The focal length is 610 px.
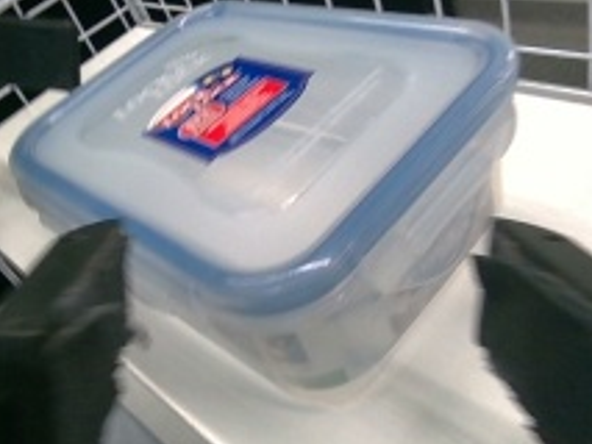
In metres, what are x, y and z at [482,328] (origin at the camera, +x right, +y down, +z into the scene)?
(0.029, 0.017, 0.095)

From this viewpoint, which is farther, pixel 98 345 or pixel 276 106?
pixel 276 106

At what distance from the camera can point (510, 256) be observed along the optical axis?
0.290 feet

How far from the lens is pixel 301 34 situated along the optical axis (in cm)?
17.2

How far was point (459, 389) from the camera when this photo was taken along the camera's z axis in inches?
5.32

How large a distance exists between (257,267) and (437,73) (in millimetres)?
64

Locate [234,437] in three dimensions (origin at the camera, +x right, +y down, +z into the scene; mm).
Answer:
(-15, 51, 142)

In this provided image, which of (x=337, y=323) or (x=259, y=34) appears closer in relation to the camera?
(x=337, y=323)

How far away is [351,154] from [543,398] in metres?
0.063

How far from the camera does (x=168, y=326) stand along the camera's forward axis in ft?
0.569

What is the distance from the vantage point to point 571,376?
7.6cm

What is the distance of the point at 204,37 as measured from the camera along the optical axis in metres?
0.188

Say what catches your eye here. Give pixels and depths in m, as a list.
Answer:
- container (279,173): 0.129 m

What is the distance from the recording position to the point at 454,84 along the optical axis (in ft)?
0.443

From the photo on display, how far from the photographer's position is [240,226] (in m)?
0.121

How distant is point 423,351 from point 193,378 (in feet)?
0.196

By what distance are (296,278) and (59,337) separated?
50mm

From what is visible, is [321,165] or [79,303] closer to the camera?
[79,303]
